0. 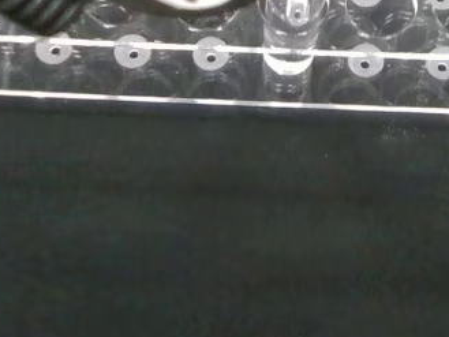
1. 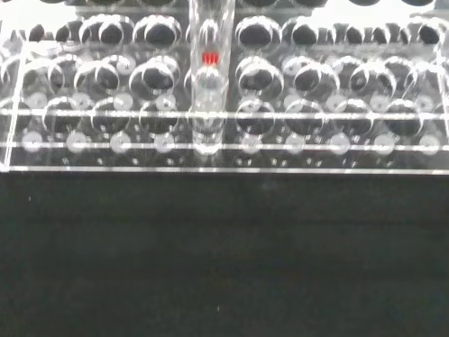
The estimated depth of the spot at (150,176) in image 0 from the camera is 252 mm.
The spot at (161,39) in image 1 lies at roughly 300 mm from the camera.
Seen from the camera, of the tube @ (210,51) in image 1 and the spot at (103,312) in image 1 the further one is the spot at (103,312) in image 1.
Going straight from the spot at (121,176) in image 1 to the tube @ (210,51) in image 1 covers 110 mm.
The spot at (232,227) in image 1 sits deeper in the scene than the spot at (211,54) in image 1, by 73 mm.
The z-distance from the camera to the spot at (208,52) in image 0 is 259 mm.
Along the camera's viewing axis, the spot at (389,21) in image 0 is 247 mm out.
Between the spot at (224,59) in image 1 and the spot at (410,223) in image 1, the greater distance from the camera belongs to the spot at (410,223) in image 1.
